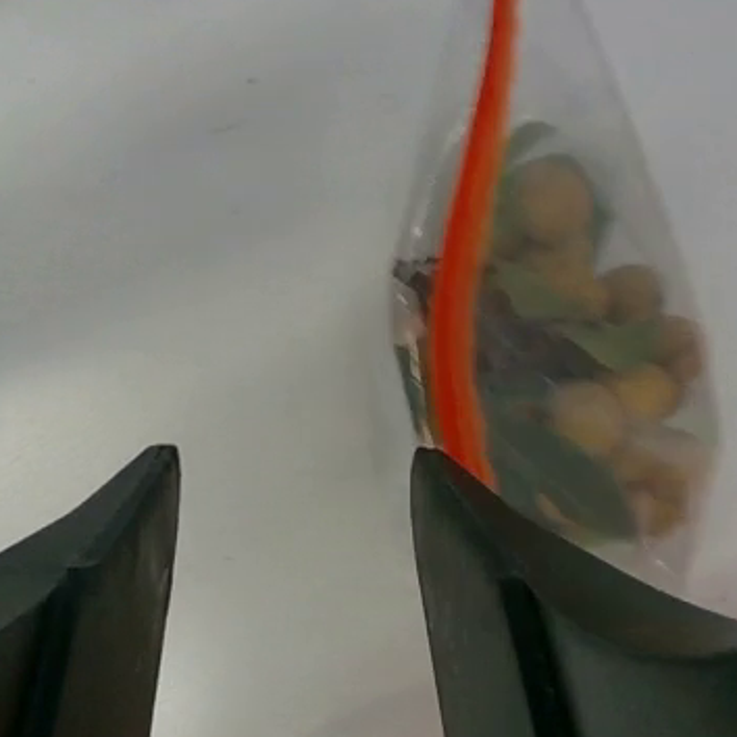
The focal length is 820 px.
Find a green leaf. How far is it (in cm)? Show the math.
Position in the image: (536, 461)
Endpoints: (490, 441), (636, 534)
Apparent size = sqrt((636 - 490)^2 + (534 - 441)^2) = 173 px
Actual size ≈ 8.1 cm
Distance = focal length * actual size / apparent size = 820 * 8.1 / 173 = 38.4 cm
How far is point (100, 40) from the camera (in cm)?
43.2
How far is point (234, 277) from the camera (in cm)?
40.5
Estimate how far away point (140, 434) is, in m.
0.382
